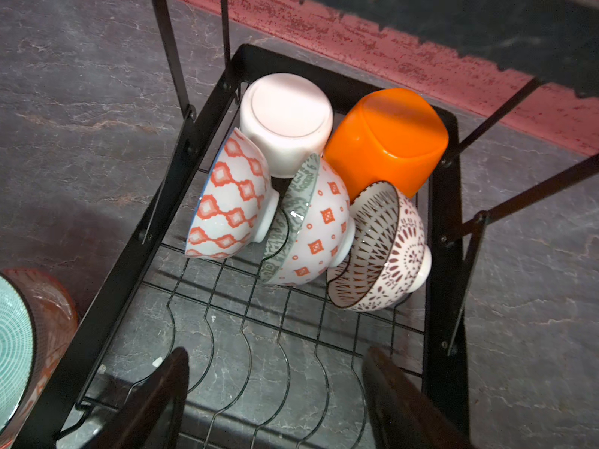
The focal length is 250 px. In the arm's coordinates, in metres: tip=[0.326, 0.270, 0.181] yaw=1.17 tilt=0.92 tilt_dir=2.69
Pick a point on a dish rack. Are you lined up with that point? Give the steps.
Dish rack: at (285, 347)
Going straight down, the gripper lands at: (258, 354)
Gap right in the image ≈ 0.026 m
Gap up in the image ≈ 0.006 m
Image right, in the arm's axes = (cos(yaw), sin(yaw)) = (cos(1.17), sin(1.17)) = (0.390, 0.921)
Image up, in the arm's axes = (-sin(yaw), cos(yaw)) = (-0.921, 0.390)
Move = gap right × image right + gap up × image up = 0.026 × (0.390, 0.921) + 0.006 × (-0.921, 0.390) = (0.005, 0.026) m
Target = tip + move = (0.326, 0.270) + (0.005, 0.026) = (0.331, 0.296) m
Distance to move = √(0.005² + 0.026²) = 0.026 m
Lined up (within 0.02 m)? 0.026 ≥ 0.02, so no
